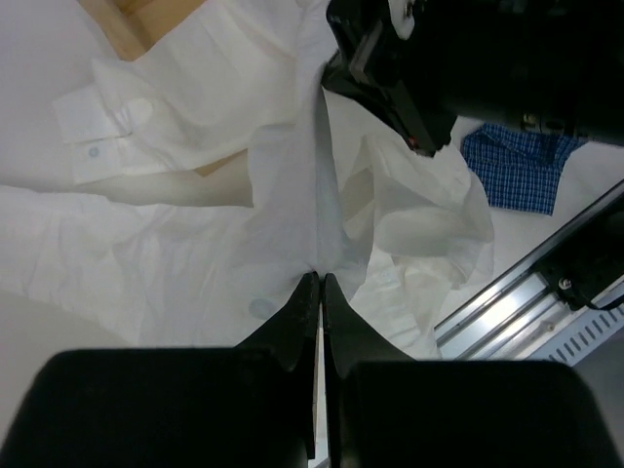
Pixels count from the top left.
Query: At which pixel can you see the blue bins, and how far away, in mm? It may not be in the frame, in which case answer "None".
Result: None
Query: What's the straight distance from the table at pixel column 580, row 190 over to pixel column 547, row 268 (mm)? It may not be in the frame, in which case answer "None".
Result: 104 millimetres
Query: How far does the camera sit from pixel column 291, row 58 (mm)?
Result: 406 millimetres
